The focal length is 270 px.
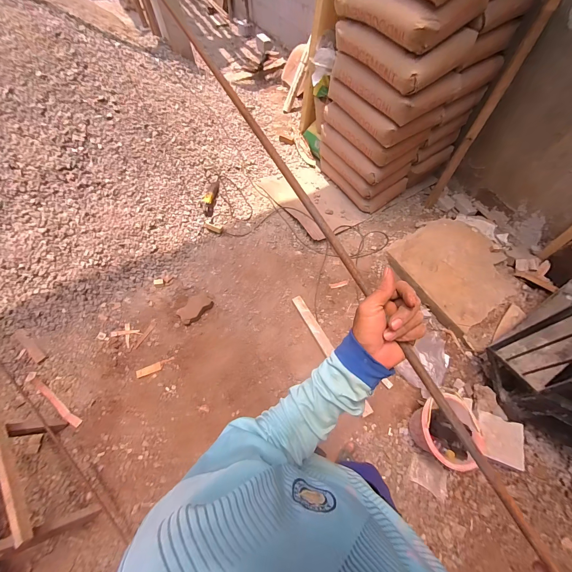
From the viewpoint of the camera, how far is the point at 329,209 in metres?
2.116

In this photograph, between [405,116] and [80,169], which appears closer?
[405,116]

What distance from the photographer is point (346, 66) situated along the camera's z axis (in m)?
1.522

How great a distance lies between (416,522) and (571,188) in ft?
6.143

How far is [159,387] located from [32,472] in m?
0.595

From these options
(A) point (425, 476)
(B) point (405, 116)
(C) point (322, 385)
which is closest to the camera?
(C) point (322, 385)

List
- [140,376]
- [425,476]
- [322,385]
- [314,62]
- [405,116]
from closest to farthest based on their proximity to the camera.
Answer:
[322,385]
[425,476]
[405,116]
[140,376]
[314,62]

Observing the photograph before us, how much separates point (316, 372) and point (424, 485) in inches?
48.89

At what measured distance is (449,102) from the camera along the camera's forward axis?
1.487m

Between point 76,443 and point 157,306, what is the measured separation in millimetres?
798

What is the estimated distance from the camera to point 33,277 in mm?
1741

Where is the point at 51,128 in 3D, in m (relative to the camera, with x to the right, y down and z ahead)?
(-1.567, -1.049, 1.802)

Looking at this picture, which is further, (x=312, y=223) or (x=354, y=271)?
(x=312, y=223)

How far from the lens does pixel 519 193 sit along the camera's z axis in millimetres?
1739

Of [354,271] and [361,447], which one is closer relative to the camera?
[354,271]

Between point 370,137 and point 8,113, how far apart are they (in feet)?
7.632

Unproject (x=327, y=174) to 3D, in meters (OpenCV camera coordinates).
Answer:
(0.349, -0.928, 2.245)

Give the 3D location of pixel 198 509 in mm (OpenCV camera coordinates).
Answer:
(-67, 172, 208)

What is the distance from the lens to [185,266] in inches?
77.16

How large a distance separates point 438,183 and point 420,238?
55.2 centimetres

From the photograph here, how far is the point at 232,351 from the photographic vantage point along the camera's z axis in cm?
159.4

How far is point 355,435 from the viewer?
130.3cm

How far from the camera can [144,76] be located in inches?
81.47
